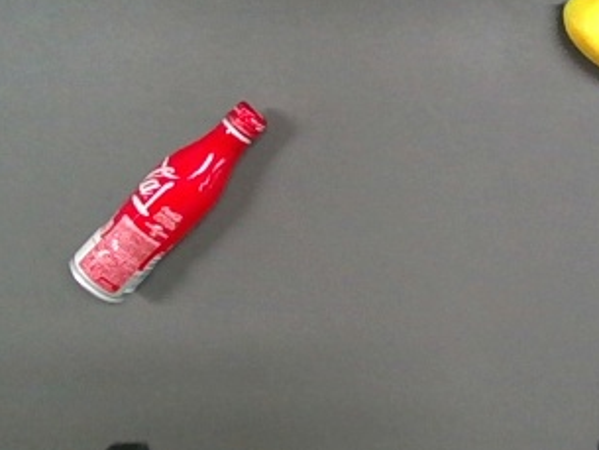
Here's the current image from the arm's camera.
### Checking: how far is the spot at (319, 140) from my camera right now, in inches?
The camera sees the spot at (319, 140) at a depth of 23.3 inches.

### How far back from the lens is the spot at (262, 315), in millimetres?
The camera is separated from the spot at (262, 315) by 620 millimetres.

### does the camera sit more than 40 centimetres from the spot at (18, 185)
yes

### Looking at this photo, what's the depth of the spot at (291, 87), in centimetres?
The depth of the spot at (291, 87) is 58.7 centimetres.

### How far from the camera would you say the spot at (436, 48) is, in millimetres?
Relative to the camera, the spot at (436, 48) sits at a depth of 568 millimetres.

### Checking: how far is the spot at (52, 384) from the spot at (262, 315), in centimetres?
As the crow flies, the spot at (52, 384) to the spot at (262, 315) is 17.3 centimetres.

